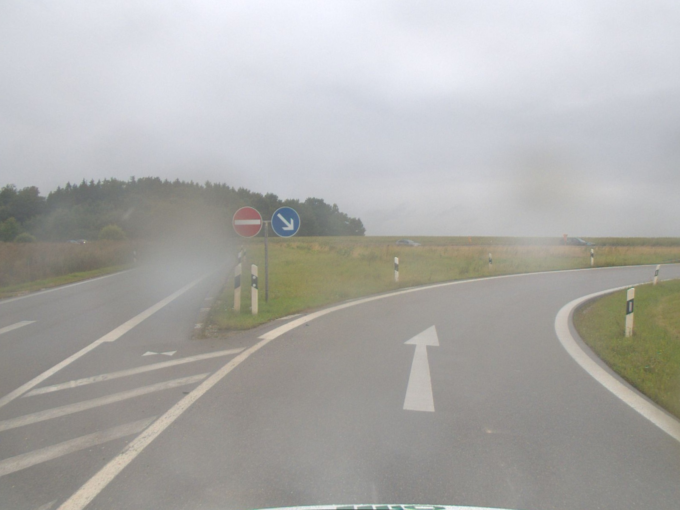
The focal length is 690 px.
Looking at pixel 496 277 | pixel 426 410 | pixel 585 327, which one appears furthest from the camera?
pixel 496 277

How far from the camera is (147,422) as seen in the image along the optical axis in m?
5.90

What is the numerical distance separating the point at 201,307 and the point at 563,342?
8.84 metres

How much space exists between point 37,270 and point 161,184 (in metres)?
24.0

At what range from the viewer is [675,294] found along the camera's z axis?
22.8m

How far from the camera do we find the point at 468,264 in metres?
37.6

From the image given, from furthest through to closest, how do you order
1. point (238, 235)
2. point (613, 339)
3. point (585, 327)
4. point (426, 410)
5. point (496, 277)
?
point (496, 277) > point (238, 235) > point (585, 327) > point (613, 339) > point (426, 410)

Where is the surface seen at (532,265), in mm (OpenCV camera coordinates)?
(11232, 573, 39803)

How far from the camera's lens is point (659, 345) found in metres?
11.5

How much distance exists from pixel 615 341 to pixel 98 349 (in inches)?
333

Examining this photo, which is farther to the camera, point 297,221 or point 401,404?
point 297,221

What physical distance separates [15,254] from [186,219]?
21754 mm

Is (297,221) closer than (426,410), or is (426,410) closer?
(426,410)

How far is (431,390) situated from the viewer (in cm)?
745

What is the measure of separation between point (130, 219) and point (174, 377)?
9.68 metres

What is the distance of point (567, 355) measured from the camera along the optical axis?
10423 mm

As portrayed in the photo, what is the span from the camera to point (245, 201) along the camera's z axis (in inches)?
692

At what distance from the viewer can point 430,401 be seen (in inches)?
272

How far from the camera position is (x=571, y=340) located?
1241cm

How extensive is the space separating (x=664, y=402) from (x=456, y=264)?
30051 mm

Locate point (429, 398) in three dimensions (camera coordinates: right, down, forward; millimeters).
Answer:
(923, 1413, 7061)

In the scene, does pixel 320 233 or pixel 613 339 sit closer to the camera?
pixel 613 339

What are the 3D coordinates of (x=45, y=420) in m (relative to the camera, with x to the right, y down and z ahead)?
(-2.51, 1.34, 5.91)
